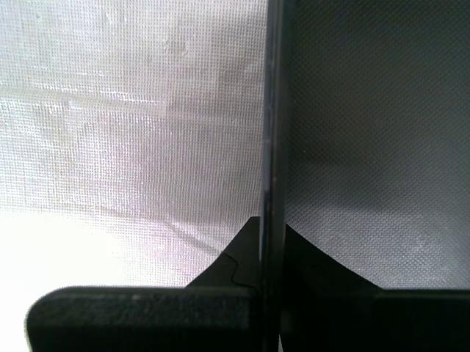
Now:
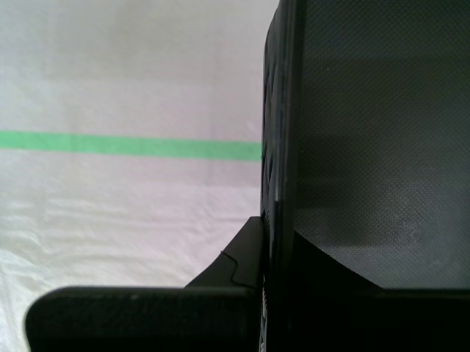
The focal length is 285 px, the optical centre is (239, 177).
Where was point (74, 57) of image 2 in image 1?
out of view
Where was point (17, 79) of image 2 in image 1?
out of view
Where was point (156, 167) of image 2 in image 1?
out of view
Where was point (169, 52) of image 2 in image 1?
out of view
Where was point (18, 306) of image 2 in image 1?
out of view
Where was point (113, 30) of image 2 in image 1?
out of view
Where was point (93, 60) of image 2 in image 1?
out of view
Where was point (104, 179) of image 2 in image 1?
out of view
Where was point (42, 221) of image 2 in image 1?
out of view
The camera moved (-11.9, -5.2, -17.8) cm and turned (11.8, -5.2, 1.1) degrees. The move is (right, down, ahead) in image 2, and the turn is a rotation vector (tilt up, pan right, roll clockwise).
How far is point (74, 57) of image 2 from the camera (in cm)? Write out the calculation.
In image 1: out of view, so can't triangulate
Depth ≈ 29.1 cm
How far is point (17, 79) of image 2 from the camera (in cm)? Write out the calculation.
In image 1: out of view, so can't triangulate
Depth ≈ 29.5 cm
